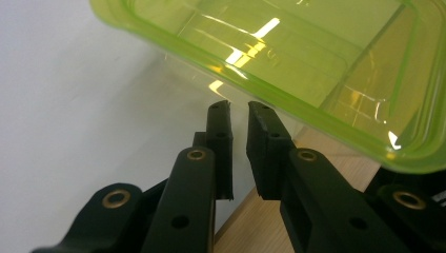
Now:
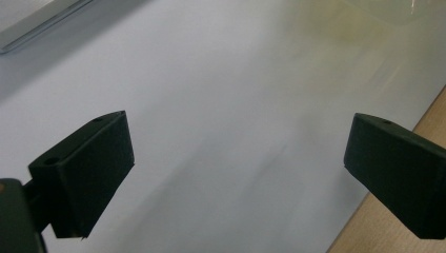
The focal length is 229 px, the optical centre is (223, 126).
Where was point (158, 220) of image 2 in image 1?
[183, 89]
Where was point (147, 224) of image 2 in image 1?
[174, 91]
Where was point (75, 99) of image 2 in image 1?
out of view
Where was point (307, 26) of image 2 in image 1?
out of view
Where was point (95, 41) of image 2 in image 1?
out of view
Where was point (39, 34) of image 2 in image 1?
out of view
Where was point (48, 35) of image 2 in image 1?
out of view
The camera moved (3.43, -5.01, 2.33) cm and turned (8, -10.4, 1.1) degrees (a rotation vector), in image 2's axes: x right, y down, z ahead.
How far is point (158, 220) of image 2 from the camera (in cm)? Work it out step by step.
Match in image 1: (183, 89)
Lens distortion: small
With the camera's turn undone = (183, 89) rotated by (-8, 10.4, -1.1) degrees = (225, 122)
Parallax in y = 122 − 220 = -98 px
Pixels from centre = 122 − 126 = -4 px
Depth = (focal length × move down − pixels from centre × move ahead) / parallax = (229 × (-5.01) − (-4) × 2.33) / (-98) = (-1147.29 − (-9.32)) / (-98) = -1137.97 / (-98) = 11.6 cm
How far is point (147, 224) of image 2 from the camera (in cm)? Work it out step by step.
Match in image 1: (174, 91)
Lens distortion: small
With the camera's turn undone = (174, 91) rotated by (-8, 10.4, -1.1) degrees = (216, 124)
Parallax in y = 124 − 224 = -100 px
Pixels from centre = 124 − 126 = -2 px
Depth = (focal length × move down − pixels from centre × move ahead) / parallax = (229 × (-5.01) − (-2) × 2.33) / (-100) = (-1147.29 − (-4.66)) / (-100) = -1142.63 / (-100) = 11.4 cm
